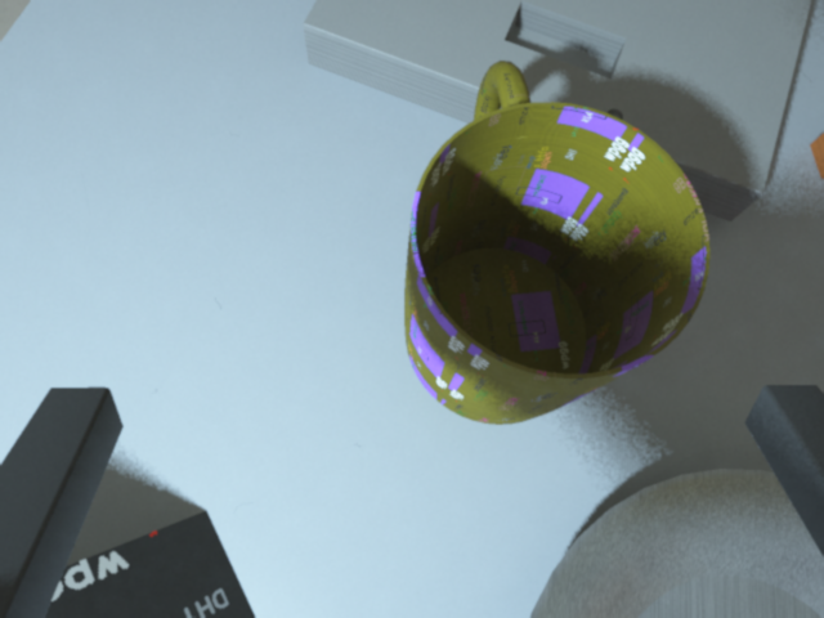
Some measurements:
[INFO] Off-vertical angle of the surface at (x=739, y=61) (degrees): 90
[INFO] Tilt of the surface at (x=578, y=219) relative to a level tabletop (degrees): 89
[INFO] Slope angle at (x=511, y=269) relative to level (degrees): 0
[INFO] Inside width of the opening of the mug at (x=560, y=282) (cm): 8.3
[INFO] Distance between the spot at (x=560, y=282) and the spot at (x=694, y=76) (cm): 11.5
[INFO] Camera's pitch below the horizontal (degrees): 72
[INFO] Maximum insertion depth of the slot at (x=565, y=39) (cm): 1.6
